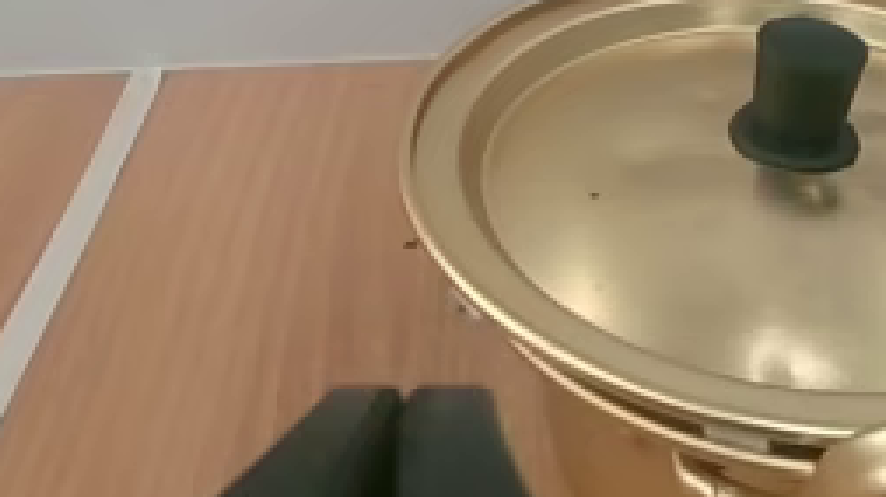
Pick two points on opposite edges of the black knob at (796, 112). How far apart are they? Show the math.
Real span ≈ 3.4 cm
Edges: (791, 176), (804, 16)
Apparent span = √((804 - 791)² + (176 - 16)²) = 161 px
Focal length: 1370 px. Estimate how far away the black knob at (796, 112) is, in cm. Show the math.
Depth = focal length · real span / apparent span = 1370 · 3.4 / 161 = 28.9 cm
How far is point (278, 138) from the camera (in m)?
0.457
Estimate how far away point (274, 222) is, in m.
0.413
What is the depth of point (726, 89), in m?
0.320
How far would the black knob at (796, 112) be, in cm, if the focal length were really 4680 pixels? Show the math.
Depth = focal length · real span / apparent span = 4680 · 3.4 / 161 = 98.8 cm
